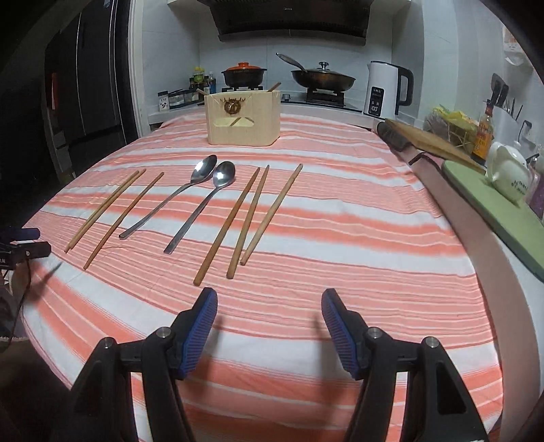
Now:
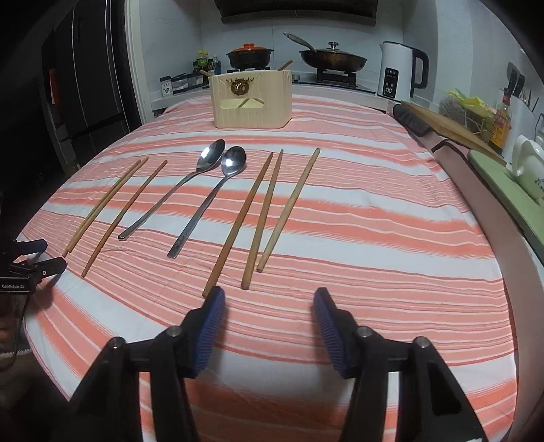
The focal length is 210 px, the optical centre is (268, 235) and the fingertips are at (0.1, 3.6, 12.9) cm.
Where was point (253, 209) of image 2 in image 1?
[239, 215]
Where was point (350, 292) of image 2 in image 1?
[322, 283]
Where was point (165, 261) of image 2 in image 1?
[161, 256]
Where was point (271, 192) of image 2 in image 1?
[255, 201]
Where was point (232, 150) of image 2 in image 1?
[223, 164]
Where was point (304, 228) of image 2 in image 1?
[283, 231]
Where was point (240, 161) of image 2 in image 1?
[230, 174]
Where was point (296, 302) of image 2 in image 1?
[273, 289]
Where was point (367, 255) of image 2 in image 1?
[338, 253]
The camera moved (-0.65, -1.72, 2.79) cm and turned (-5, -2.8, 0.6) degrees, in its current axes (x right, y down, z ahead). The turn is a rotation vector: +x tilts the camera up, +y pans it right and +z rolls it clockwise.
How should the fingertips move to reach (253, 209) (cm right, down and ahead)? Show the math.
In image 1: (239, 215)
Lens distortion: small
Without the rotation = (239, 215) rotated by (5, 2.8, -0.6) degrees = (249, 197)
Disparity in y = 197 − 209 = -12 px
Pixels from centre = 197 − 235 = -38 px
Depth = (focal length × move down − pixels from centre × move ahead) / disparity = (210 × (-1.72) − (-38) × 2.79) / (-12) = (-361.2 − (-106.02)) / (-12) = -255.18 / (-12) = 21.3 cm
Right of the camera = (x − centre x) × depth / focal length = (253 − 268) × 21.3 / 210 = -1.5 cm
Down from the camera = (y − centre y) × depth / focal length = (209 − 235) × 21.3 / 210 = -2.6 cm
Offset = (right, down, depth) − fingertips = (-1.5, -2.6, 21.3) − (0.1, 3.6, 12.9) = (-1.6, -6.2, 8.4) cm
Would closing now pinch that exact spot? no
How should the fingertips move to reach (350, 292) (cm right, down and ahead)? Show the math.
In image 1: (322, 283)
Lens distortion: too large to triangulate
Estimated depth ≈ 13.8 cm
Right of the camera ≈ 5.9 cm
Down from the camera ≈ 4.1 cm
Offset = (right, down, depth) − fingertips = (5.9, 4.1, 13.8) − (0.1, 3.6, 12.9) = (5.8, 0.5, 0.9) cm
Would closing now pinch that exact spot? no
